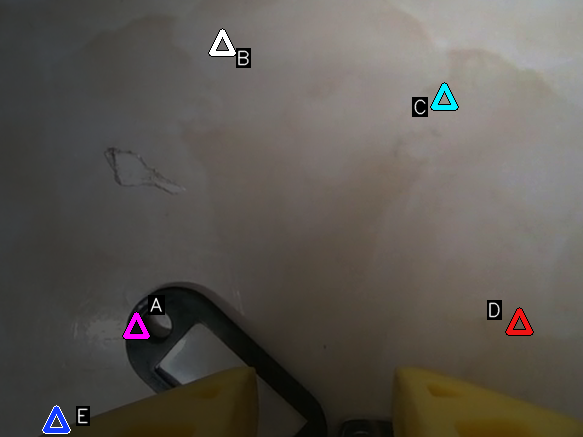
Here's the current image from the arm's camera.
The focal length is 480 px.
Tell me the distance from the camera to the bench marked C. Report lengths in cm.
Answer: 8.3 cm
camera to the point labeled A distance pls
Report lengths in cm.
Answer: 10.2 cm
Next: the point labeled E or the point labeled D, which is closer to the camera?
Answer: the point labeled D
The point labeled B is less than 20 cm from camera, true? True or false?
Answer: true
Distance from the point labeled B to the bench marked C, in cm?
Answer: 4.2 cm
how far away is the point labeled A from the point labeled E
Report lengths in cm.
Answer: 3.2 cm
